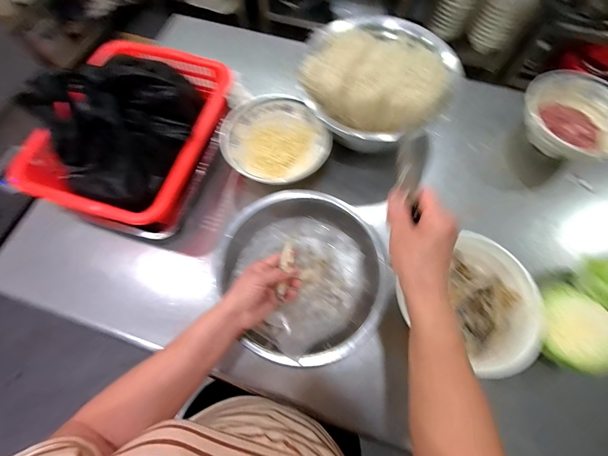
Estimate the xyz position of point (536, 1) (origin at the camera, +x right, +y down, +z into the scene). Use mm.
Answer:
(1099, -1070, 1348)

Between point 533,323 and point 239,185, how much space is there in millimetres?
587

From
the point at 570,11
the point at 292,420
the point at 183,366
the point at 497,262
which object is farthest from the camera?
the point at 570,11

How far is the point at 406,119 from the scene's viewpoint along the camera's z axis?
0.561 meters

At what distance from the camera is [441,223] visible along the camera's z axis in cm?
27.4

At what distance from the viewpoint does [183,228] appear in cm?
59.6

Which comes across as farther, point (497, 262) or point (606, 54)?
point (606, 54)

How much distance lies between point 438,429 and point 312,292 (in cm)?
27.8

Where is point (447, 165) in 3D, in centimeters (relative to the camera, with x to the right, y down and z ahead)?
(32.1, -14.0, 63.7)

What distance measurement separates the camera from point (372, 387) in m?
0.486

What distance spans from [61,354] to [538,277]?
1581mm

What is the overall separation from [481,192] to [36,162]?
2.957 feet

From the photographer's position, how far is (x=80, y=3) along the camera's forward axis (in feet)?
5.297

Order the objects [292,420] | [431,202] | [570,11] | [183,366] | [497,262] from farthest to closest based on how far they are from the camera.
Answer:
[570,11], [497,262], [292,420], [183,366], [431,202]

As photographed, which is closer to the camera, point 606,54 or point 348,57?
point 348,57

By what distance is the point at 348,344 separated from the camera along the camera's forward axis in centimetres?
44.8

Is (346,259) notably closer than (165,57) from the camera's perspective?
Yes

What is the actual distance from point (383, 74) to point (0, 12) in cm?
171.9

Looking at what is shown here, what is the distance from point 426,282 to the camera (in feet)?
0.922

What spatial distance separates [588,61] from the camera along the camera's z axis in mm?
1495

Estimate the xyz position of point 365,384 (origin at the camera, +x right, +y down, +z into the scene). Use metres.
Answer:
(0.105, 0.269, 0.490)

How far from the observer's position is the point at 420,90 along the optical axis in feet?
1.800

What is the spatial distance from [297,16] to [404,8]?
66.9cm
